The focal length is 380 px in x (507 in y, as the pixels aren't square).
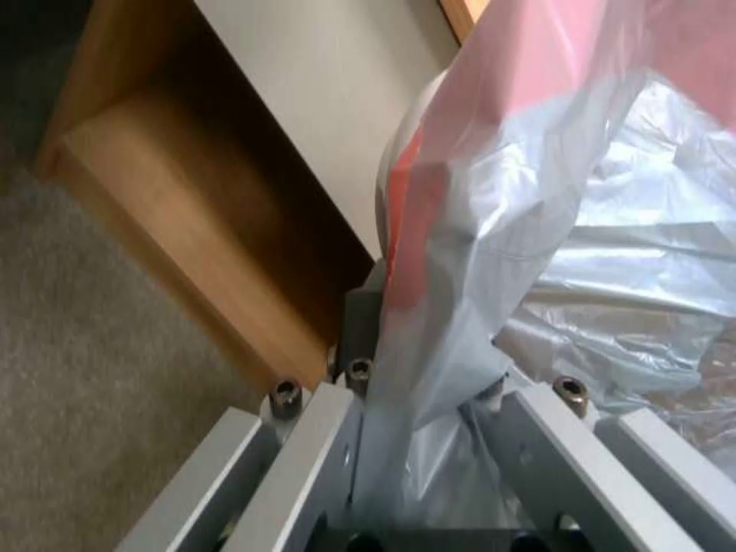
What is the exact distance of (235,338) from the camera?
468 millimetres

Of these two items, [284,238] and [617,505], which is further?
[284,238]

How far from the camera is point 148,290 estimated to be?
469 millimetres

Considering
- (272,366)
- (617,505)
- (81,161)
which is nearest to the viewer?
(617,505)

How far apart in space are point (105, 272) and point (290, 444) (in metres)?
0.47

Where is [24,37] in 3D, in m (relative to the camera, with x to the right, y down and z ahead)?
(-0.412, -0.215, 0.447)

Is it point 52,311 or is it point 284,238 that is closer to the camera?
point 52,311

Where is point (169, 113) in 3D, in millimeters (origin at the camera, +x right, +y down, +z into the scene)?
(-255, -157, 479)

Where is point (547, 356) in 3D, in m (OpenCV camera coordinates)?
(0.065, 0.022, 0.135)

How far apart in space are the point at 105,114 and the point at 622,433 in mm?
508

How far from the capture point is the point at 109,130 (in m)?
0.41

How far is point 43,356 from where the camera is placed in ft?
1.24

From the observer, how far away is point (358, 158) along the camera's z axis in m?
0.30

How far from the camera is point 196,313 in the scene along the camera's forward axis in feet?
1.51

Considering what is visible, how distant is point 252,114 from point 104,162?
24.5 cm

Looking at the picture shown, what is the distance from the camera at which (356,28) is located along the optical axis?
254 mm

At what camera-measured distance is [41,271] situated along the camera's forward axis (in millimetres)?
397

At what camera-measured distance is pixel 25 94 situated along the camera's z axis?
431 mm

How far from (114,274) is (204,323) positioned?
0.11 meters

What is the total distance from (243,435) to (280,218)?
0.52 m

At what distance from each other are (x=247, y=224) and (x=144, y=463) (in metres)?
0.25

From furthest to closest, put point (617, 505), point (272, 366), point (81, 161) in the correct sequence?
point (272, 366) → point (81, 161) → point (617, 505)

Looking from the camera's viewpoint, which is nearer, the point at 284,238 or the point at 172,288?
the point at 172,288
